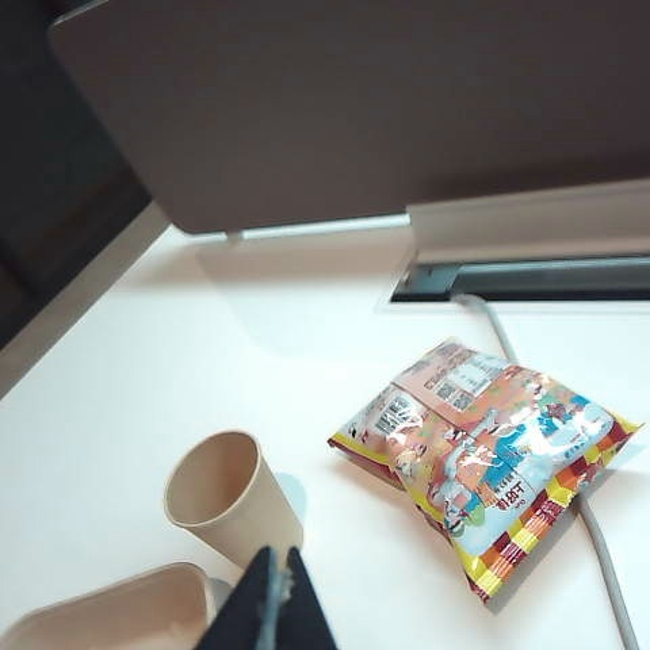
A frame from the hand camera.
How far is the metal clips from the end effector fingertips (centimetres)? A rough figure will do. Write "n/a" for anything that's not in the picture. n/a
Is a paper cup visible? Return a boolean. True
